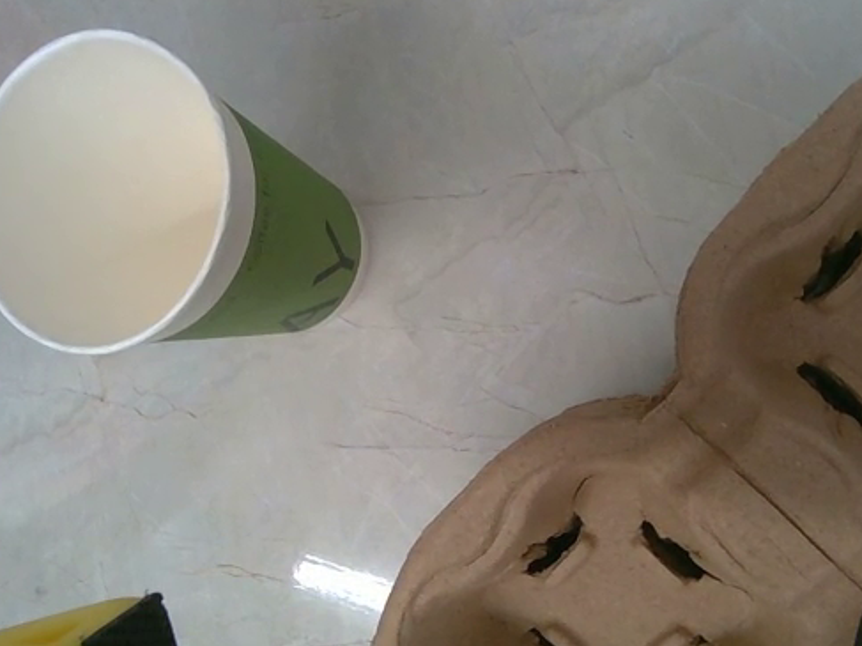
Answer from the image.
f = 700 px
The correct sideways move for the gripper to avoid the brown pulp cup carrier at [742, 473] is to the left.
In the photo, the brown pulp cup carrier at [742, 473] appears, relative to the takeout coffee cup at [140, 190], more to the right.
In image terms, the vertical direction the brown pulp cup carrier at [742, 473] must move to reach the takeout coffee cup at [140, 190] is up.
